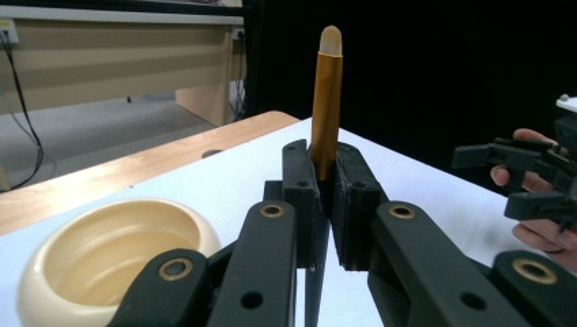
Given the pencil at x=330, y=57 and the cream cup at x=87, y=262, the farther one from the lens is the cream cup.
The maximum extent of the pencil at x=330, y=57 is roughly 5 cm.
